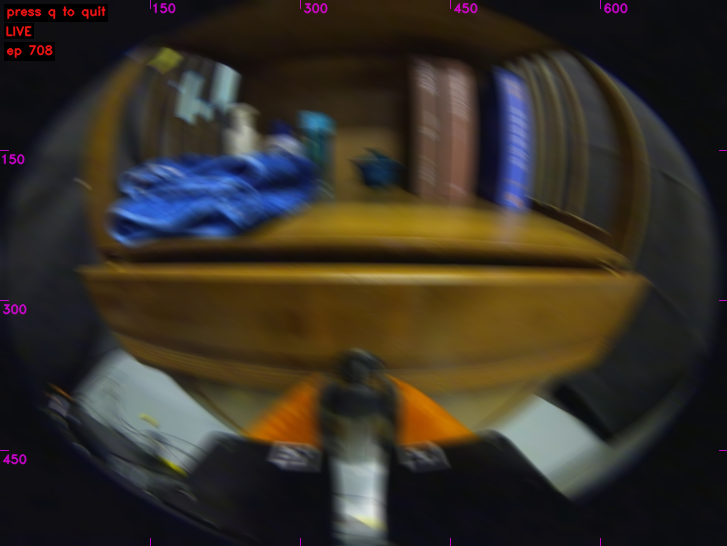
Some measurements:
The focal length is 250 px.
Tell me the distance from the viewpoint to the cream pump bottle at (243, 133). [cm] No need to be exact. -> Around 28 cm
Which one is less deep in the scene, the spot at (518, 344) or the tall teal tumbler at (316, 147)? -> The spot at (518, 344)
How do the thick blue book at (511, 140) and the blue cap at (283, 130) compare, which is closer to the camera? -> The thick blue book
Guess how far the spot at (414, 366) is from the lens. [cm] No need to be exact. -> Around 14 cm
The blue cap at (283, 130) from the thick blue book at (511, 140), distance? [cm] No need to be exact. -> Around 33 cm
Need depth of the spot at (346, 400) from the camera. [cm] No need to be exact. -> Around 10 cm
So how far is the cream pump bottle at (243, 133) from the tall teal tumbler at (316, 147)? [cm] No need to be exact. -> Around 12 cm
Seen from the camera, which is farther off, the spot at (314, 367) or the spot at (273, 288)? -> The spot at (314, 367)
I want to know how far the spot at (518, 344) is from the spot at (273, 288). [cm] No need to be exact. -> Around 15 cm
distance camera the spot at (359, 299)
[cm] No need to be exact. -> Around 12 cm
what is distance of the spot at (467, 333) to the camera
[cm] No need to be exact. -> Around 13 cm
